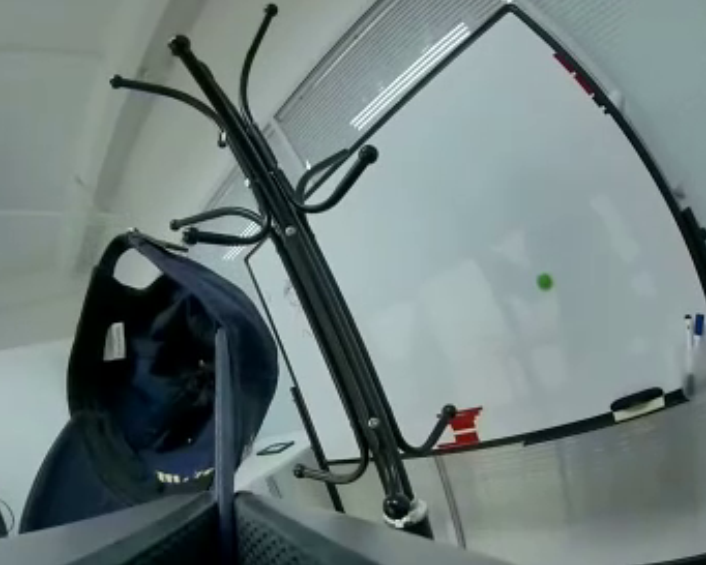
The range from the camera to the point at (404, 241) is 899 mm.
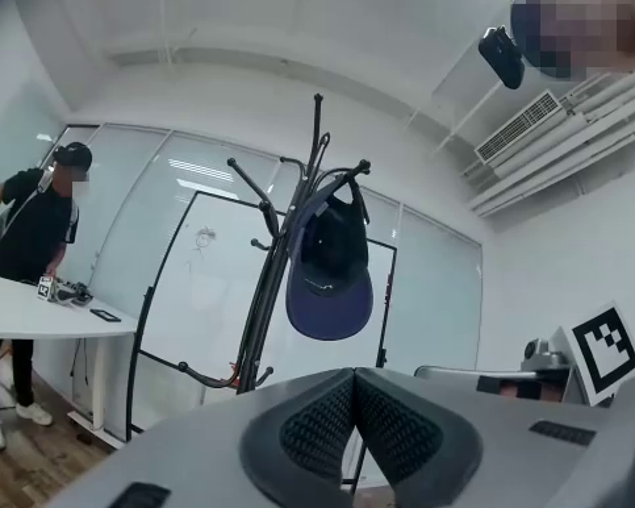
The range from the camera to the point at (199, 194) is 1048 mm.
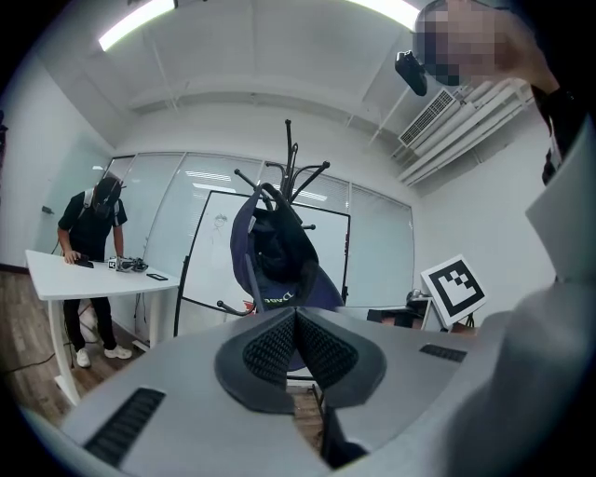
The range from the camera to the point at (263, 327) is 72 mm.
